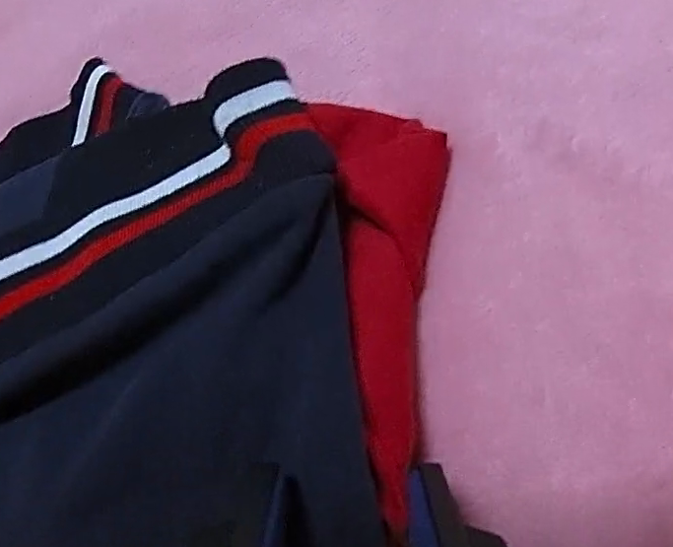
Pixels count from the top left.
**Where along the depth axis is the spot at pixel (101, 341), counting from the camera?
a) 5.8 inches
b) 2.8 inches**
a

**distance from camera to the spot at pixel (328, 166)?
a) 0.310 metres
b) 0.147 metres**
b

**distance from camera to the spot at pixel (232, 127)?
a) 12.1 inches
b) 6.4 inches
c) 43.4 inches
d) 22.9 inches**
b

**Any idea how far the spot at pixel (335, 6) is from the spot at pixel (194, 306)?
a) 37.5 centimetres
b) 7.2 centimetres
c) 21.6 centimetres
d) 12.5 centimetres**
d

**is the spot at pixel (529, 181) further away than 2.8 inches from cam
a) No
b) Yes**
b

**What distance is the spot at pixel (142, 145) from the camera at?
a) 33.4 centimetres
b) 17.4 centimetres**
b

